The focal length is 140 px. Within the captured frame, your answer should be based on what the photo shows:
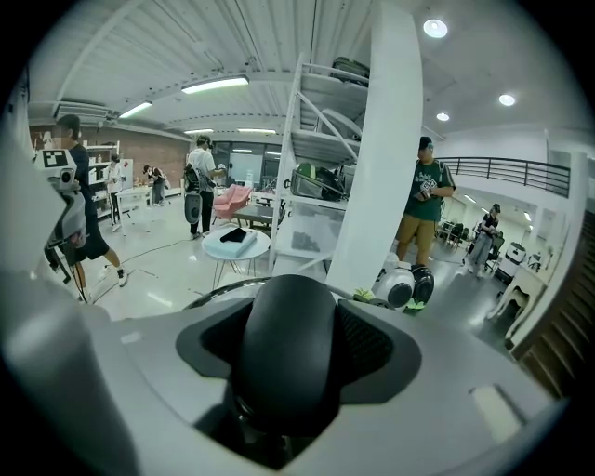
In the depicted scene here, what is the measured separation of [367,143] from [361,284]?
82.5 cm

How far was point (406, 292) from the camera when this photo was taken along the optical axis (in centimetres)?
78.9

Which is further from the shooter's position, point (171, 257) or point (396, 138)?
point (171, 257)

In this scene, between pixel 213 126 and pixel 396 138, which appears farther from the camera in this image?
pixel 213 126

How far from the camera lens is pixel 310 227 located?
3.521ft

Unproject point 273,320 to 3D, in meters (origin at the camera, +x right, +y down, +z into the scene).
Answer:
(-0.016, 0.057, 0.084)

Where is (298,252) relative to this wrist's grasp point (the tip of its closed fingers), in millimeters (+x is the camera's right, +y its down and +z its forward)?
(17, 91, 999)

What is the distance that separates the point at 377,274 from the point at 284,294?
0.878 m

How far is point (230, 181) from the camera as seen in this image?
5.330 m

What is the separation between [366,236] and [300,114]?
144.0cm

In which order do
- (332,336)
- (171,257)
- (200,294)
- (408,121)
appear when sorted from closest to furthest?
(332,336), (408,121), (200,294), (171,257)

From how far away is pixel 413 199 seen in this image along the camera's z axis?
1.232 meters

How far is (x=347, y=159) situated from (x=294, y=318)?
5.169ft

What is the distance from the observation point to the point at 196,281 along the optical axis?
134.8 cm

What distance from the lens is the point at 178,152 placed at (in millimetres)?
4292

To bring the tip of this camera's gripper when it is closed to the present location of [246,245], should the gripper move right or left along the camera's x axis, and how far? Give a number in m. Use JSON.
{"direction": "left", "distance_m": 0.332}

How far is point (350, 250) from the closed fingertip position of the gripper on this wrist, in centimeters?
71.6

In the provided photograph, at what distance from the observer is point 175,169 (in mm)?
4397

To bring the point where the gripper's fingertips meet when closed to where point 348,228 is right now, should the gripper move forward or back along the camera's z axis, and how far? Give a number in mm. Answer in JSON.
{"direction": "forward", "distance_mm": 689}

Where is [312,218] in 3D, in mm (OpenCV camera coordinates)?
(114, -121, 1040)

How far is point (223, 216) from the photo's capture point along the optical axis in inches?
105.51

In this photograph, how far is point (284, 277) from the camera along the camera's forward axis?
11.1 centimetres

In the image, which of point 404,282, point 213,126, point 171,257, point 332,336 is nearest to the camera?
point 332,336

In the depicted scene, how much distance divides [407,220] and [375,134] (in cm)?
122.6

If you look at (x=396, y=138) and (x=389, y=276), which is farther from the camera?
(x=389, y=276)

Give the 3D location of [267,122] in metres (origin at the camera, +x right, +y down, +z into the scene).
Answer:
(-0.920, -3.406, 3.567)

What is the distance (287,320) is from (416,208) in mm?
1752
